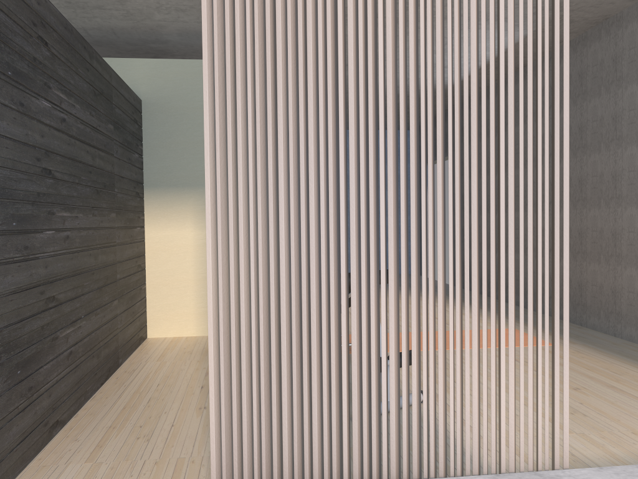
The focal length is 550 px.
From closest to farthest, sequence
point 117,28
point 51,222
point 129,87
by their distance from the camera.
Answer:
point 51,222 → point 129,87 → point 117,28

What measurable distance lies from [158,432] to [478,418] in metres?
1.70

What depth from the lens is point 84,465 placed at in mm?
2374

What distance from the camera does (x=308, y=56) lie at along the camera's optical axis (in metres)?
1.60

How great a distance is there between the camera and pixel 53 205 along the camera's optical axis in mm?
2744

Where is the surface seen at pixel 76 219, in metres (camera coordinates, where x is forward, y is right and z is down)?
(3.08, -1.35, -0.11)

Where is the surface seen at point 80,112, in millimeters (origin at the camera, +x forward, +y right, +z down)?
(3182, -1376, -730)

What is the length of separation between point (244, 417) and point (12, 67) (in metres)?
1.76

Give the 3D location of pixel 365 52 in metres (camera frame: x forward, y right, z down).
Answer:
(1.64, 0.14, -0.55)

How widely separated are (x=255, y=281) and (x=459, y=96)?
2.71 ft

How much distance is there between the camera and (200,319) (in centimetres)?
507

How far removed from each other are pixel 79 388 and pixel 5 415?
3.02ft

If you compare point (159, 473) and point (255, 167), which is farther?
point (159, 473)

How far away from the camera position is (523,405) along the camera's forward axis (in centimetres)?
170

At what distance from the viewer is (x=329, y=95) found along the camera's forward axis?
1.60m

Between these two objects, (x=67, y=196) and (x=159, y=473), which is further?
(x=67, y=196)

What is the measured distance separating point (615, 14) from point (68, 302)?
481 cm

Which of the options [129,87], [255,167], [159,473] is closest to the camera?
[255,167]

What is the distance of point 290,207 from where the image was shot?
163 cm

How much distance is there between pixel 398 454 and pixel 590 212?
4.21 meters

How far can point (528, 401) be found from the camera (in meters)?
1.71

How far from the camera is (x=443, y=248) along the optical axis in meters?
1.69

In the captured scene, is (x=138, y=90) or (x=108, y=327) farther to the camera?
(x=138, y=90)
